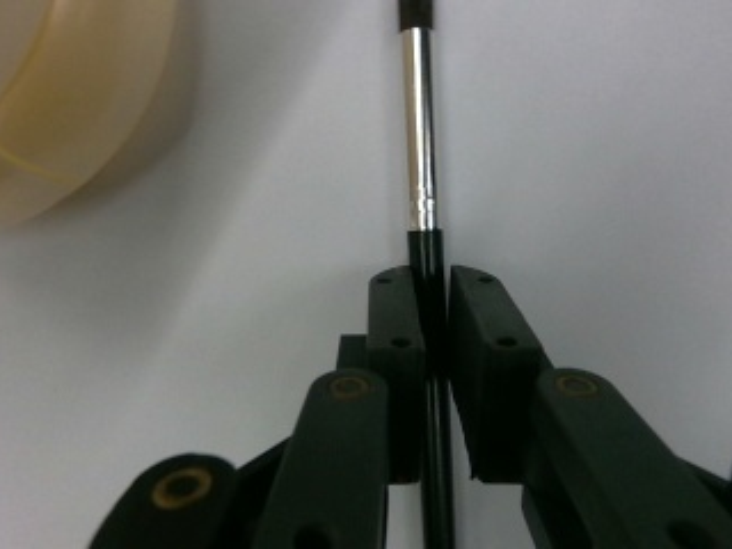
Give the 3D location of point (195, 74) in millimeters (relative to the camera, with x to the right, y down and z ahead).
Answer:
(-37, -44, 110)

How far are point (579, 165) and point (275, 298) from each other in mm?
73

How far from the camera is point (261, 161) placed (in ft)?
0.363

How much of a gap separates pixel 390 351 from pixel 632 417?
0.033 metres

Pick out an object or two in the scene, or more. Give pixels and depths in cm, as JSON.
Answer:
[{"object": "thin black brush", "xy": [422, 161], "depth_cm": 10.7}]

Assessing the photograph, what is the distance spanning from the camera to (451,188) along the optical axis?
0.109m

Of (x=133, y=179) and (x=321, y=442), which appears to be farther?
(x=133, y=179)

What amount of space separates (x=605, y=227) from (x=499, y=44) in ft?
0.151

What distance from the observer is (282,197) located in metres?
0.111

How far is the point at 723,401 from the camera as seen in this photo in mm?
109

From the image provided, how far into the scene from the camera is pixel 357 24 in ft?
0.350

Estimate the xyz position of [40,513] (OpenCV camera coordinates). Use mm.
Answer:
(-77, 57, 121)

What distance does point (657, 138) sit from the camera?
4.11 inches

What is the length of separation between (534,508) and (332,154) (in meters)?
0.079

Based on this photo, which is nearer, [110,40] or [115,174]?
[110,40]

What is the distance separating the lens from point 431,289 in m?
0.096

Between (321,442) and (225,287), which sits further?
(225,287)

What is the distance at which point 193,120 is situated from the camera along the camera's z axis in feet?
0.364
